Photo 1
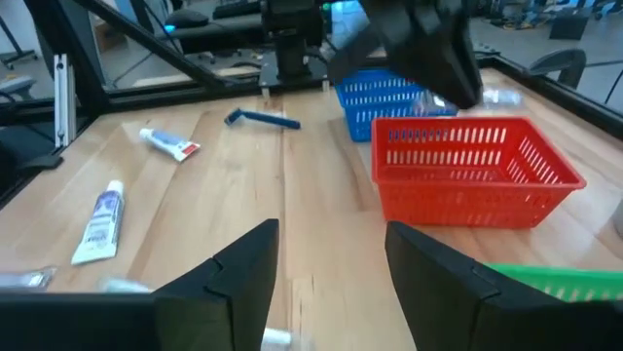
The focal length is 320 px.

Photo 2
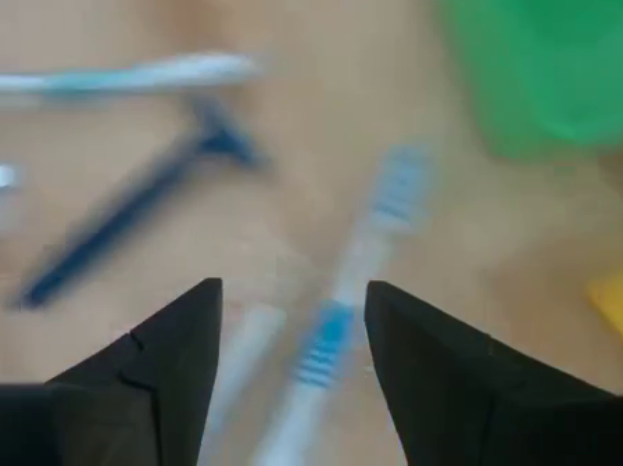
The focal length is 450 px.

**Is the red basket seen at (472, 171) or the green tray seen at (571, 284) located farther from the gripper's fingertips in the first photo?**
red basket

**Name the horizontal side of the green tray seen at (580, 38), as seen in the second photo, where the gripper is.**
left

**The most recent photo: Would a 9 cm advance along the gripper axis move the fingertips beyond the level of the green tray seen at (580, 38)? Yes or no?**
No.

